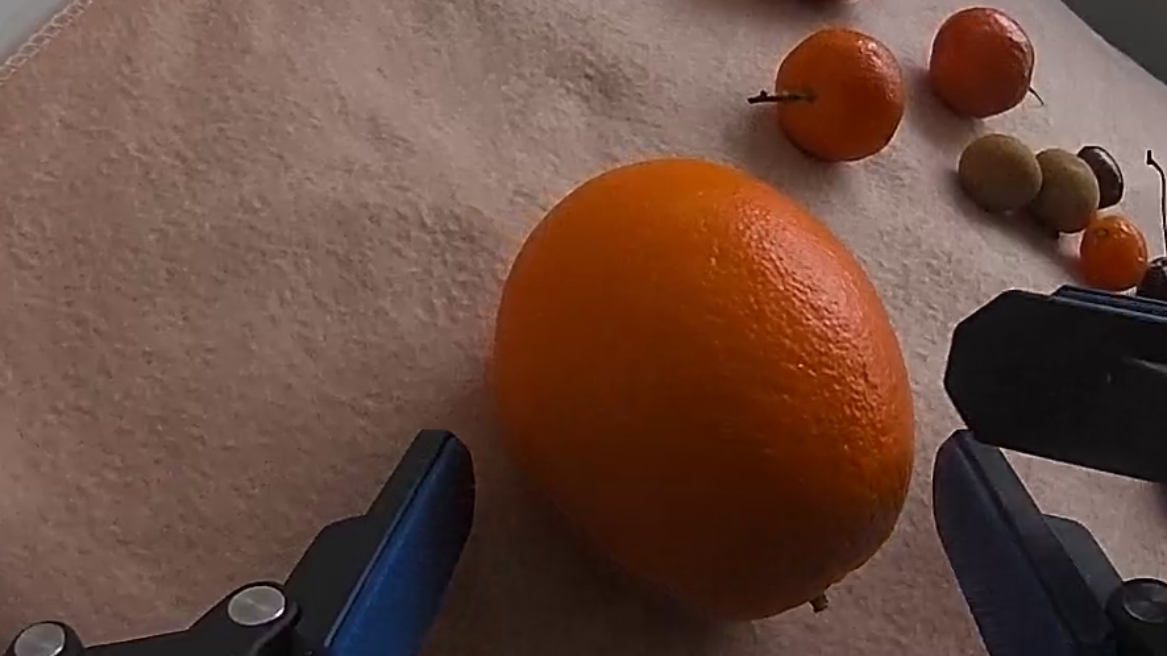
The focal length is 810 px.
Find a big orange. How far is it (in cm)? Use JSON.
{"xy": [705, 383], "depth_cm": 9.9}
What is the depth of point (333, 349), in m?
0.133
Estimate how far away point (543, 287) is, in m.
0.111
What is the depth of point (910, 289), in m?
0.210
